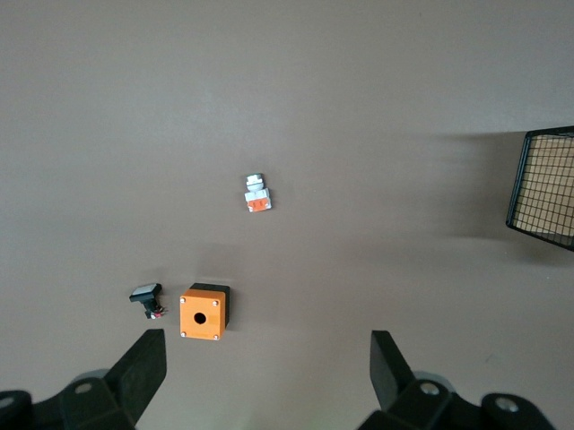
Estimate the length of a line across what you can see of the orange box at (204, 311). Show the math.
Real span: about 9.2 cm
Endpoints: (204, 286), (204, 339)
Apparent span = 339 - 286 = 53 px
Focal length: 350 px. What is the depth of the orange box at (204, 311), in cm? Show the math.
Distance from the camera = focal length * real span / apparent span = 350 * 9.2 / 53 = 60.8 cm
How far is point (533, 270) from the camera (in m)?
0.588
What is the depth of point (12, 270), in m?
0.687
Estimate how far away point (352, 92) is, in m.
0.567
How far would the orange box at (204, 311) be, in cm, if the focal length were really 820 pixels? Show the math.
Distance from the camera = focal length * real span / apparent span = 820 * 9.2 / 53 = 142.3 cm
